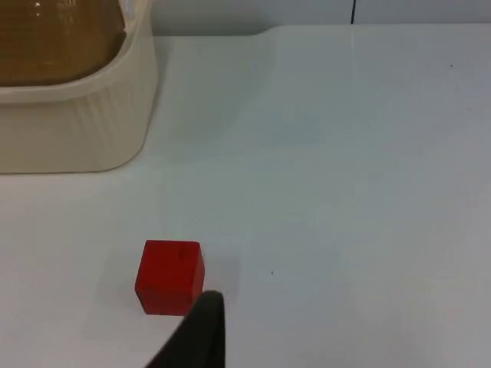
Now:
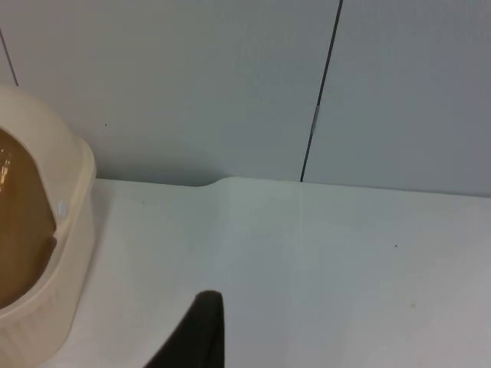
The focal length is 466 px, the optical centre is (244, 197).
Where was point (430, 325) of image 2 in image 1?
[488, 123]
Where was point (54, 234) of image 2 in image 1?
[123, 29]
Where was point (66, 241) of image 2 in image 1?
[134, 35]
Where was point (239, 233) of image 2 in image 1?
[293, 67]
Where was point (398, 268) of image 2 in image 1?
[455, 83]
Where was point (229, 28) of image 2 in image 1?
out of view
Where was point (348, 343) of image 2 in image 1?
[405, 141]
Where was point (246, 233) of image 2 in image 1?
[300, 67]
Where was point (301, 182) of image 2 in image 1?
[352, 24]
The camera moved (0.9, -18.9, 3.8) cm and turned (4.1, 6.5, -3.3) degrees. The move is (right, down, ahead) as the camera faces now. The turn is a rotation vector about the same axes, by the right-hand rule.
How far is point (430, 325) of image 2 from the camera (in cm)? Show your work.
In image 1: (488, 123)
Lens distortion: small
Corrected for the turn = (488, 123) rotated by (-4.1, -6.5, 3.3) degrees = (425, 172)
Parallax in y = 172 - 325 = -153 px
Pixels from centre = 172 - 197 = -25 px
Depth = (focal length * move down - pixels from centre * move ahead) / parallax = (466 * (-18.9) - (-25) * 3.8) / (-153) = (-8807.4 - (-95)) / (-153) = -8712.4 / (-153) = 56.9 cm
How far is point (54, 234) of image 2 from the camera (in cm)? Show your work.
In image 1: (123, 29)
Lens distortion: small
Corrected for the turn = (123, 29) rotated by (-4.1, -6.5, 3.3) degrees = (77, 52)
Parallax in y = 52 - 234 = -182 px
Pixels from centre = 52 - 197 = -145 px
Depth = (focal length * move down - pixels from centre * move ahead) / parallax = (466 * (-18.9) - (-145) * 3.8) / (-182) = (-8807.4 - (-551)) / (-182) = -8256.4 / (-182) = 45.4 cm
